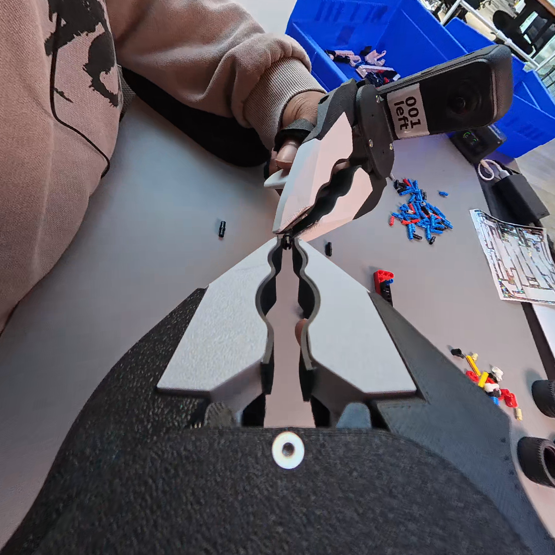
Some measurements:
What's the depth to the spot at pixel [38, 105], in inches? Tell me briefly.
The distance between the lens and the spot at pixel [38, 105] is 5.9 inches.
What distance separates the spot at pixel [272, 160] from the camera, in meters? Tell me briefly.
From the lens, the spot at pixel [272, 160] is about 0.241 meters away.
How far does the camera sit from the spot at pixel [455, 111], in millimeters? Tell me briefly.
The estimated depth of the spot at pixel [455, 111] from the camera is 176 millimeters.
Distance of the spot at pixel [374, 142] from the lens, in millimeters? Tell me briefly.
The distance between the lens and the spot at pixel [374, 142] is 200 millimeters.
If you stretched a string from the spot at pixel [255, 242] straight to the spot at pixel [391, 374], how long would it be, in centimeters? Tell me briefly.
The distance from the spot at pixel [255, 242] to the spot at pixel [391, 374] is 21.7 centimeters.
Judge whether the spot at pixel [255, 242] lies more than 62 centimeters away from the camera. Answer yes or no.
No.
